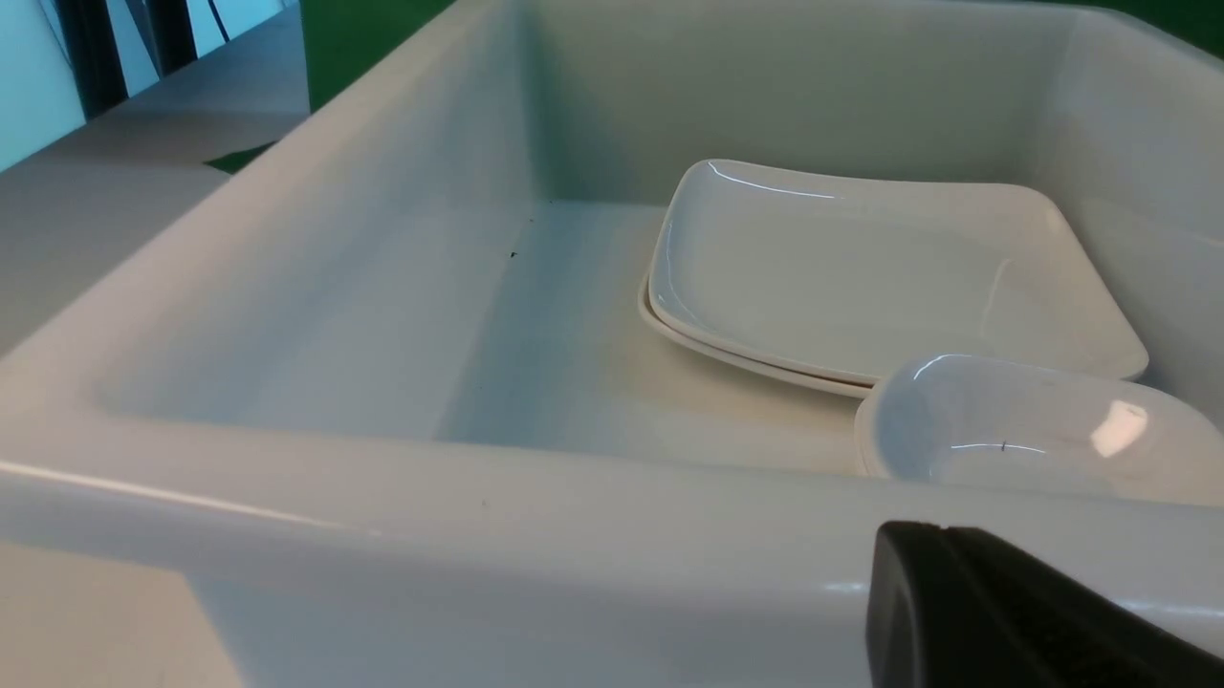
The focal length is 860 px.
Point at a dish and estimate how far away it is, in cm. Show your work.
Pixel: (835, 275)
Endpoints: (654, 260), (1113, 300)
Size in pixels = √((1113 - 654)² + (300 - 260)²) = 461 px
Actual size ≈ 23.6 cm
Depth = focal length × actual size / size in pixels = 860 × 23.6 / 461 = 44.0 cm
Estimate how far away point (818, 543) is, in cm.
12.9
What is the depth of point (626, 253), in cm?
53.2
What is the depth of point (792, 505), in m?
0.132
